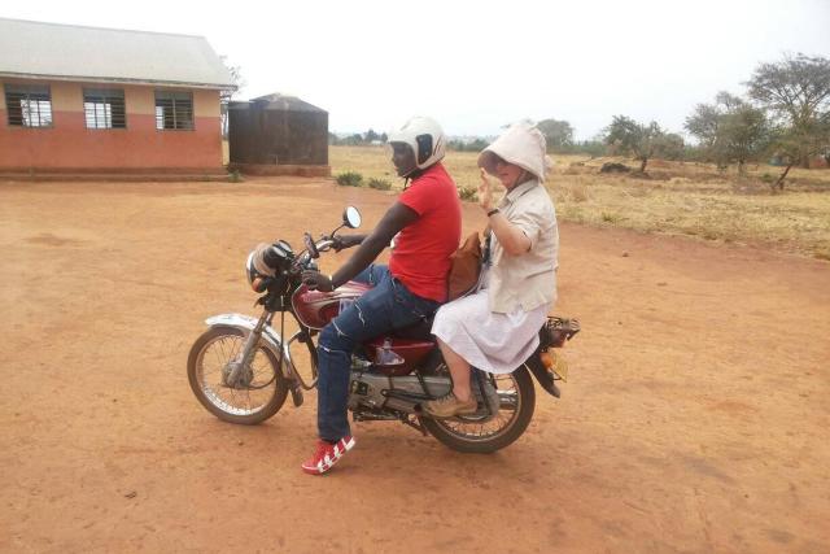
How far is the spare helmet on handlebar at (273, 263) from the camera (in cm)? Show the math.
Endpoints: (247, 280), (289, 244)
Actual size ~ 29.2 cm
Size in the image = sqrt((289 - 247)**2 + (280 - 244)**2) = 55 px
Focal length ~ 660 px
Distance from the camera = focal length * actual size / size in the image = 660 * 29.2 / 55 = 350.4 cm
